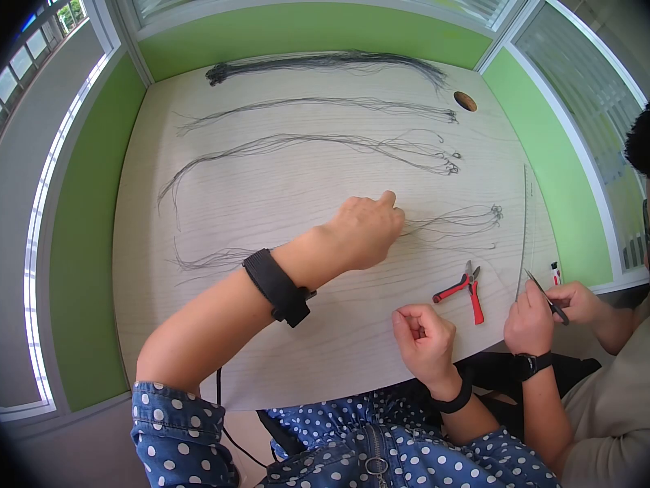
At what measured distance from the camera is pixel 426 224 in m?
0.332

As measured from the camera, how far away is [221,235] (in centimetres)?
30.3

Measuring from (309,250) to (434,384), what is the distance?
0.735 feet

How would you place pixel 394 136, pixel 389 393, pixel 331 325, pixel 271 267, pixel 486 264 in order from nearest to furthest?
1. pixel 271 267
2. pixel 331 325
3. pixel 486 264
4. pixel 394 136
5. pixel 389 393

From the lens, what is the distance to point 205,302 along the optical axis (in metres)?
0.173

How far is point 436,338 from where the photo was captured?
0.777 feet

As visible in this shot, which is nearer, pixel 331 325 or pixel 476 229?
pixel 331 325

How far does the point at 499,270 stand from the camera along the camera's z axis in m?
0.326

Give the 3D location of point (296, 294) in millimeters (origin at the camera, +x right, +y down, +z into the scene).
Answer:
(-23, 40, 195)

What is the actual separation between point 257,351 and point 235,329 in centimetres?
12.3

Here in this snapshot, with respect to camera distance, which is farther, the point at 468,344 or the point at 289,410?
the point at 289,410

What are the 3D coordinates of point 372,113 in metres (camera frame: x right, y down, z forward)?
(0.075, -0.216, 0.368)

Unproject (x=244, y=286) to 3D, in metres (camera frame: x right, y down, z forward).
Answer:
(-0.061, 0.032, 0.181)

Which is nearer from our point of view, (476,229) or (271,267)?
(271,267)

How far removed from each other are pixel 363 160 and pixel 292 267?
22.0 centimetres

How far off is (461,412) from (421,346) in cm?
13.4

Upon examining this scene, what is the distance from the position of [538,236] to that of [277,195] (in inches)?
18.63

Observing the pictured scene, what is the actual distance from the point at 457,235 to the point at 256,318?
0.300m

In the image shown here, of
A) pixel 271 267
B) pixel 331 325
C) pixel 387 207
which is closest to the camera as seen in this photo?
pixel 271 267

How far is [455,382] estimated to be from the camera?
24.8 cm

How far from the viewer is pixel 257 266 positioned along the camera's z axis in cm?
18.8

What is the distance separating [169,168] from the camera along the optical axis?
318 millimetres

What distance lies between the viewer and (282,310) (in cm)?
19.1
